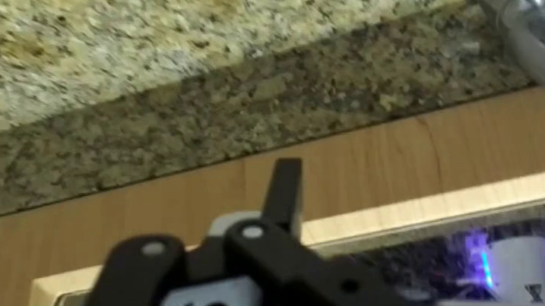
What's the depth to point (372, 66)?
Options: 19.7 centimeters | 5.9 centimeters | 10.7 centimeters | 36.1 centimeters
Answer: 36.1 centimeters
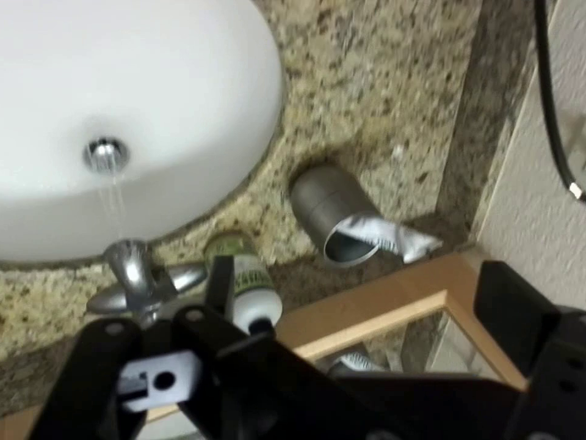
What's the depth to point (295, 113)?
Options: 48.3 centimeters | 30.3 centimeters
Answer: 48.3 centimeters
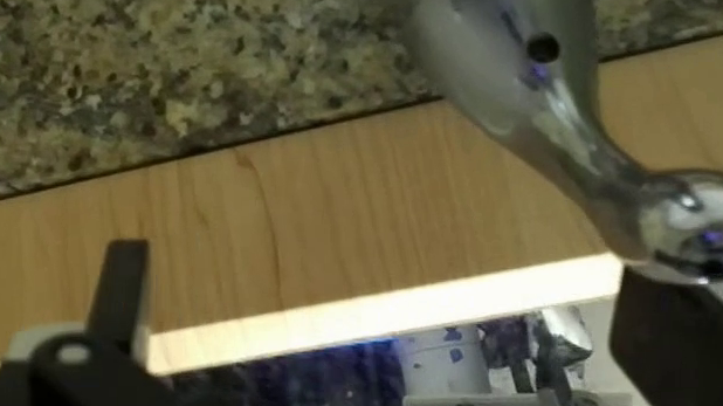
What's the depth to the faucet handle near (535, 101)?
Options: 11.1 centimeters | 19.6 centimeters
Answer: 19.6 centimeters
